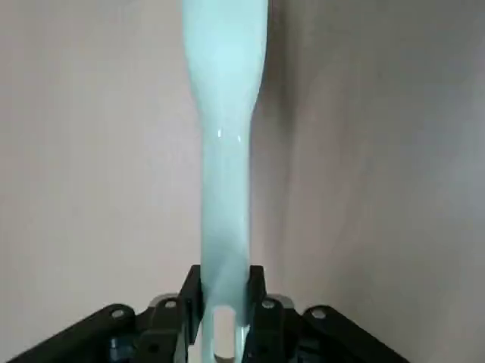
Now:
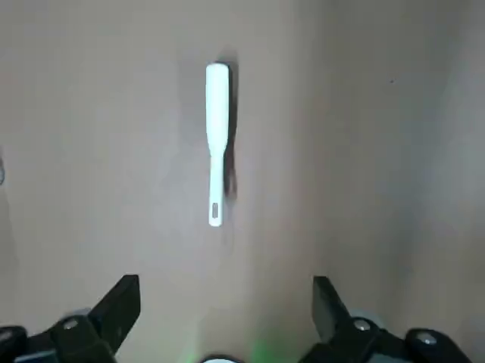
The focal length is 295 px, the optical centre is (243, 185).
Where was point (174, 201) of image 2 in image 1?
[157, 218]
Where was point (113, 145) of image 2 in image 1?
[20, 117]
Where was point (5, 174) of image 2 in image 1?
out of view
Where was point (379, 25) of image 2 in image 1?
out of view
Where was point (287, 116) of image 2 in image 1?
[392, 29]
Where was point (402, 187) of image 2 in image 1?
out of view
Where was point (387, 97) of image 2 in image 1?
out of view
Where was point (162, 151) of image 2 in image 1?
[120, 125]
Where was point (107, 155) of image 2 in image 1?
[15, 138]
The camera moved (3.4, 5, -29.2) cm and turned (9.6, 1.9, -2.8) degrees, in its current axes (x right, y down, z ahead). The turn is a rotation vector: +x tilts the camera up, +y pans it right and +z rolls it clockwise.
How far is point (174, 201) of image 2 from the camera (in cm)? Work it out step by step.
In image 1: (157, 218)
Lens distortion: small
With the camera's turn undone = (157, 218) rotated by (-9.6, -1.9, 2.8) degrees = (140, 265)
Disparity in y = 265 - 201 = 64 px
Pixels from centre = 265 - 185 = 80 px
Depth = (focal length × move down - pixels from centre × move ahead) / disparity = (295 × 5 - 80 × (-29.2)) / 64 = (1475 - (-2336)) / 64 = 3811 / 64 = 59.5 cm
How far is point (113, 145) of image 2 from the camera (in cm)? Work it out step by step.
In image 1: (20, 117)
Lens distortion: small
With the camera's turn undone = (20, 117) rotated by (-9.6, -1.9, 2.8) degrees = (13, 156)
Disparity in x = 13 - 113 = -100 px
Pixels from centre = 13 - 243 = -230 px
Depth = (focal length × move right - pixels from centre × move ahead) / disparity = (295 × 3.4 - (-230) × (-29.2)) / (-100) = (1003 - 6716) / (-100) = -5713 / (-100) = 57.1 cm
